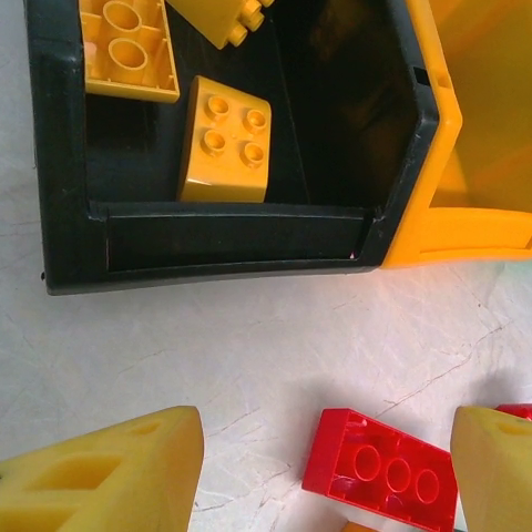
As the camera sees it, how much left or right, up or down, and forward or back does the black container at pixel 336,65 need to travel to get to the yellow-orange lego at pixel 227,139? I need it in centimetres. left: 4.3 cm, down: 3.6 cm, back: 1.5 cm
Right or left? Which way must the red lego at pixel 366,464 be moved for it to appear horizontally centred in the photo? left
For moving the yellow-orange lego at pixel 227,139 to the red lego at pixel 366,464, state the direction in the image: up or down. down
